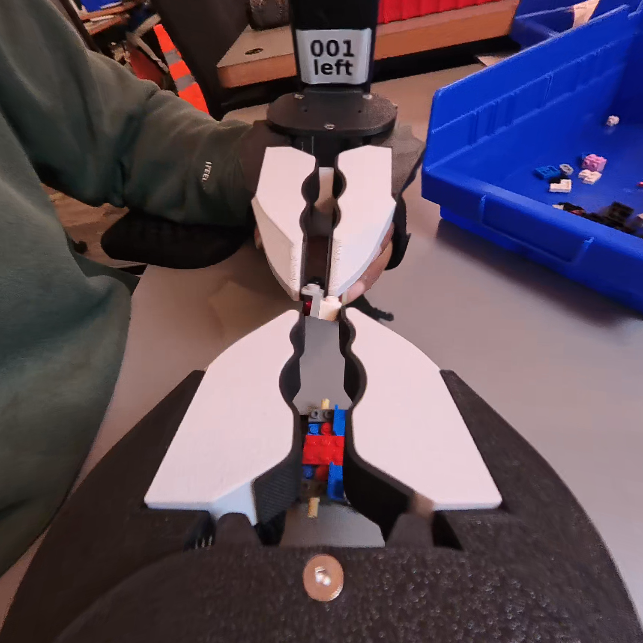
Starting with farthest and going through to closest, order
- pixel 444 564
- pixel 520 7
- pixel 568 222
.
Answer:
pixel 520 7, pixel 568 222, pixel 444 564

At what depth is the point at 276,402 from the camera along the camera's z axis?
8.4 centimetres

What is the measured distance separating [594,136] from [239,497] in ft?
1.648

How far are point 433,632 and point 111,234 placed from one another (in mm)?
433

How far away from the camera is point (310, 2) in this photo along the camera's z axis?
174 millimetres

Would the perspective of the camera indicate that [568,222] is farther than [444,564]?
Yes

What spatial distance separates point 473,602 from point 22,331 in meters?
0.263

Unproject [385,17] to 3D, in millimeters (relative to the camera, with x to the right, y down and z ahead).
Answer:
(115, -540, 646)

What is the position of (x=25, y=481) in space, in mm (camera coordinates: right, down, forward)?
(-159, 87, 182)

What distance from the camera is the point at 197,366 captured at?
255 millimetres

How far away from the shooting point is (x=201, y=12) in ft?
3.094

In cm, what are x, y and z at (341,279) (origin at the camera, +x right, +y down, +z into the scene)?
(0.8, -1.6, 13.7)

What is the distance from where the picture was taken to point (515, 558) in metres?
0.053

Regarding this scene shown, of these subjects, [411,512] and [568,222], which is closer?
[411,512]

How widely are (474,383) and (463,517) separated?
6.52 inches

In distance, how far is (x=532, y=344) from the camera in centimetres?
22.2

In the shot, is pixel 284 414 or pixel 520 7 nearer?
pixel 284 414

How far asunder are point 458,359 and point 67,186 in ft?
1.230

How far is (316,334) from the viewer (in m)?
0.257

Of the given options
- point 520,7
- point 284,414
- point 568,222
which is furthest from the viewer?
point 520,7

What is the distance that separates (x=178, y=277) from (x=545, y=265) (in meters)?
0.315

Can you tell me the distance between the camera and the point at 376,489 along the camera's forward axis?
0.222 feet

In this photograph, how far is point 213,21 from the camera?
968mm
